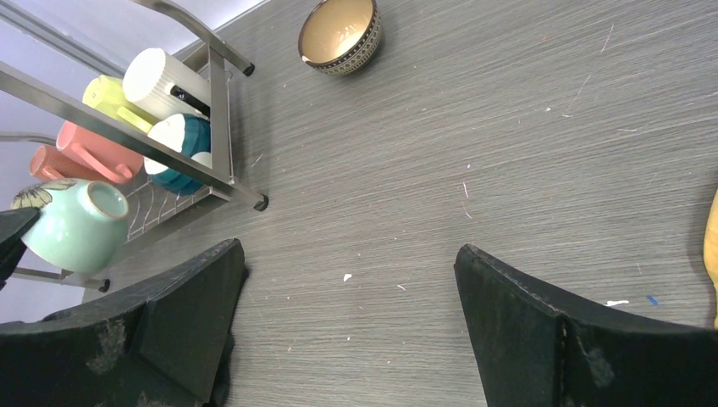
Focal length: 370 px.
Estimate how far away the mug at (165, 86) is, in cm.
51.5
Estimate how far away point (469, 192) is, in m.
0.354
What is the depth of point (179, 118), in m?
0.479
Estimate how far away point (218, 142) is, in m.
0.476
